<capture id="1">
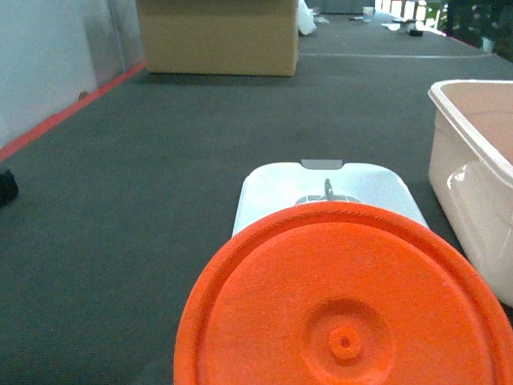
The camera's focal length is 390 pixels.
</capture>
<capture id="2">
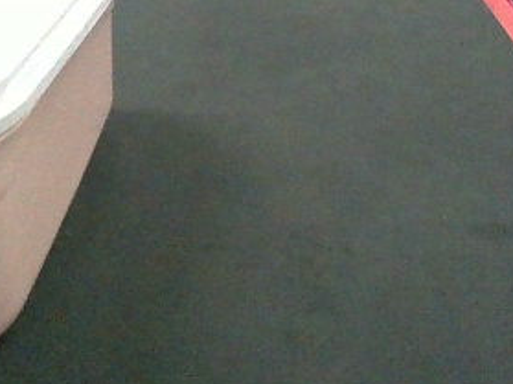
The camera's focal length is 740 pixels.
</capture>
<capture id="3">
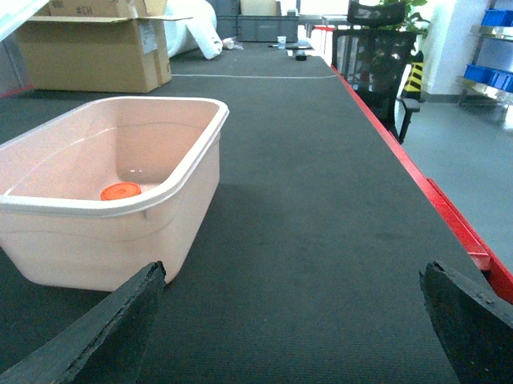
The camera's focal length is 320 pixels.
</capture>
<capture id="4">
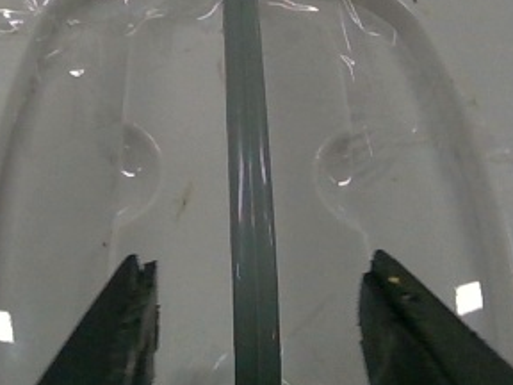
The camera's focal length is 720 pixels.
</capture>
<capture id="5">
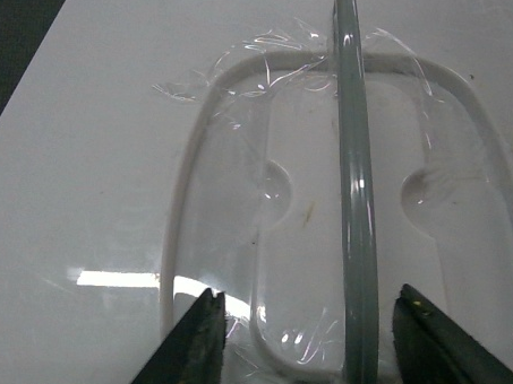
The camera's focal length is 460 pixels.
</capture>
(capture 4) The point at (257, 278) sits eleven centimetres from the camera.
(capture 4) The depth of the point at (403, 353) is nine centimetres.
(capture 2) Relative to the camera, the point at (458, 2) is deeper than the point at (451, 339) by forty-three centimetres.
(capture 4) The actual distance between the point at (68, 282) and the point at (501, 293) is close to eight centimetres.
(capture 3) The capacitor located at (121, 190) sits forty centimetres from the camera.
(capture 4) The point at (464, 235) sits fourteen centimetres from the camera.
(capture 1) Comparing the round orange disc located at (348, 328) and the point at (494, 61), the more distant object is the point at (494, 61).
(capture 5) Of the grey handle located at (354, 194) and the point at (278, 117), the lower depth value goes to the grey handle located at (354, 194).
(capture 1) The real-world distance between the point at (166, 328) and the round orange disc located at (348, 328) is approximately thirty-four centimetres.
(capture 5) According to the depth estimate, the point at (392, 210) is eleven centimetres from the camera.
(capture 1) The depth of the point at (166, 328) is thirty-seven centimetres.
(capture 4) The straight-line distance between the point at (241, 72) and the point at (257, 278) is four centimetres.
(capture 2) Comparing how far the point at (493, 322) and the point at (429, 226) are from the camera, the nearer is the point at (493, 322).
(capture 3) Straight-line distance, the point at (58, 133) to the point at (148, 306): forty-five centimetres.
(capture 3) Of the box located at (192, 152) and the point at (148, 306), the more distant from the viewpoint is the box located at (192, 152).
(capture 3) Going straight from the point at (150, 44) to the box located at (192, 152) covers one hundred four centimetres.
